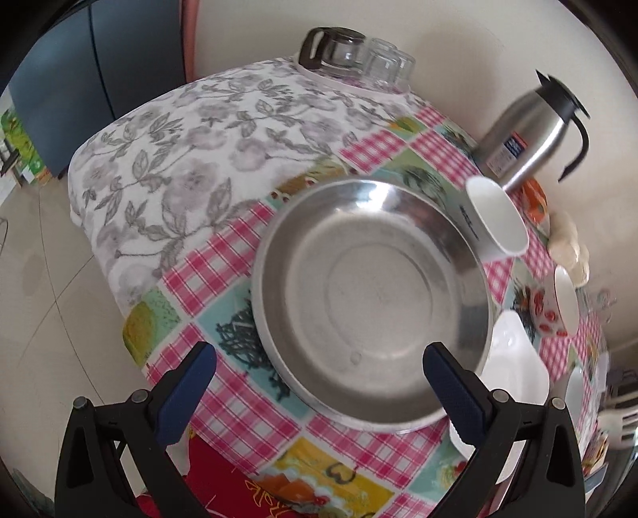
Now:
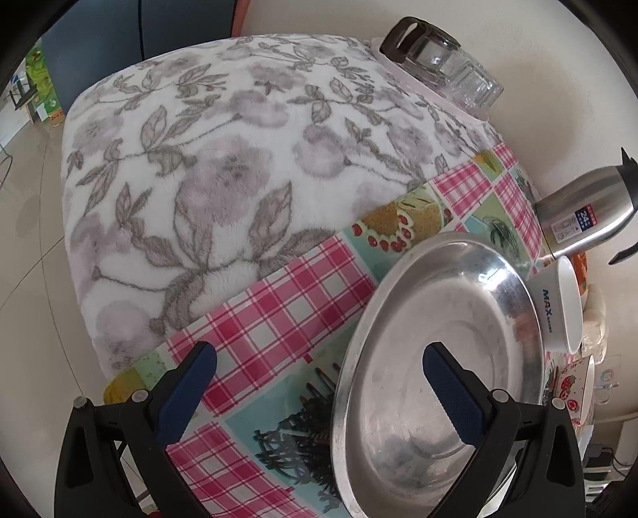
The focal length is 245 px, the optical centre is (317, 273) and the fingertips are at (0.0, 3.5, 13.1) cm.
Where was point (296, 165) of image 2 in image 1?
[232, 167]
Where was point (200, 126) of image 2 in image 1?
[170, 158]
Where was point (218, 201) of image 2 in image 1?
[187, 198]
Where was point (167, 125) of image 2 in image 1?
[148, 162]
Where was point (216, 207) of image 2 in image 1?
[186, 202]
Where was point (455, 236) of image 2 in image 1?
[339, 179]
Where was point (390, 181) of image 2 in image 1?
[300, 161]
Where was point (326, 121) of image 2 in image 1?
[252, 133]
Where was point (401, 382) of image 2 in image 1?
[321, 287]
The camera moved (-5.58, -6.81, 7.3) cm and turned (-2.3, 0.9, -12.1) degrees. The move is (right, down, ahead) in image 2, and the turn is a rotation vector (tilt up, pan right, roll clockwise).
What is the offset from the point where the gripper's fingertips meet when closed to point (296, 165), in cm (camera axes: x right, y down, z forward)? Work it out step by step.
Match in image 1: (232, 167)
Lens distortion: too large to triangulate
Estimated depth ≈ 16.6 cm
Right of the camera ≈ -1.6 cm
Down from the camera ≈ -7.9 cm
From the fingertips = (right, down, depth) - fingertips = (-1.6, -7.9, 16.6) - (0.0, 3.5, 13.1) = (-1.6, -11.4, 3.5) cm
Between the fingers? no
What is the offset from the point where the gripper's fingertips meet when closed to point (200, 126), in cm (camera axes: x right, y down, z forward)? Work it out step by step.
Match in image 1: (170, 158)
Lens distortion: too large to triangulate
Estimated depth ≈ 15.4 cm
Right of the camera ≈ -9.4 cm
Down from the camera ≈ -11.8 cm
From the fingertips = (right, down, depth) - fingertips = (-9.4, -11.8, 15.4) - (0.0, 3.5, 13.1) = (-9.4, -15.3, 2.3) cm
Between the fingers? no
